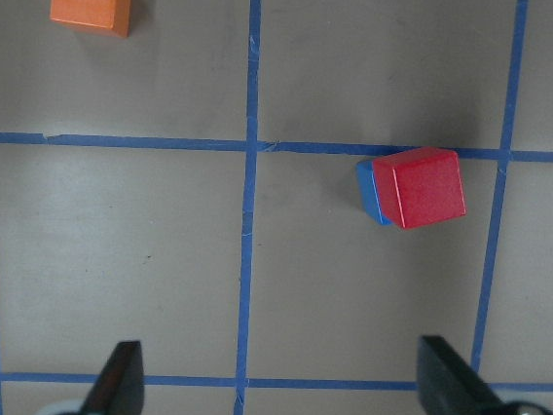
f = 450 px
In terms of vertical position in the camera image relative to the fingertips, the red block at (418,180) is further up.
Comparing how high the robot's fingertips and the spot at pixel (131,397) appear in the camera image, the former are higher.
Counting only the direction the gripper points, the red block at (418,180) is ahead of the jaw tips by 18.3 cm.
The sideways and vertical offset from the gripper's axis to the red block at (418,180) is 11.9 cm to the right and 4.5 cm up.
